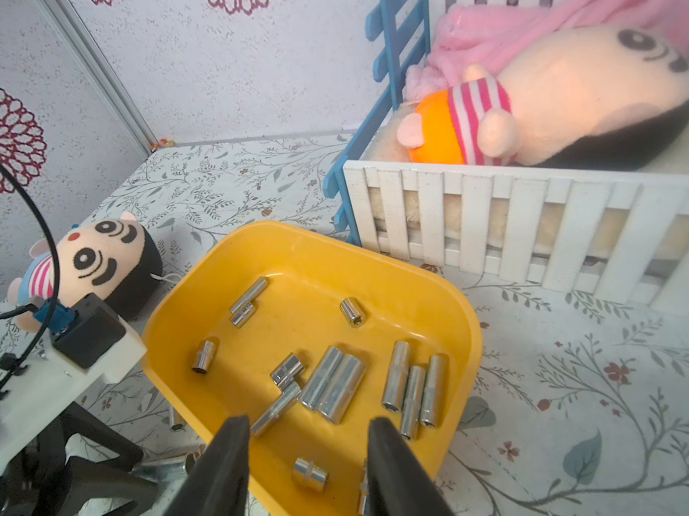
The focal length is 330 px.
Input: Still short of the crib after the jaws advance 280 mm straight ahead? Answer yes or no.
Output: no
Input: Gripper needs to face the plush doll at [593, 100]. What's the shift across and up/down, in millimeters? Roughly is fine.
Output: The lateral and vertical move bringing the gripper in line with the plush doll at [593, 100] is 178 mm to the right and 72 mm up.
Input: Does the crib lie left or right of the jaws?
Output: Relative to the gripper, the crib is on the right.
Input: Quick check: fingertips to the plush doll at [593, 100], along the approach axis, how far, in millimeters? Roughly is fine.
Output: The forward distance from the fingertips along the tool axis to the plush doll at [593, 100] is 163 mm.
Input: Up or down, going by the wrist camera, to point the end effector at the crib?
Output: In the camera picture, the jaws need to travel toward the crib by going up.
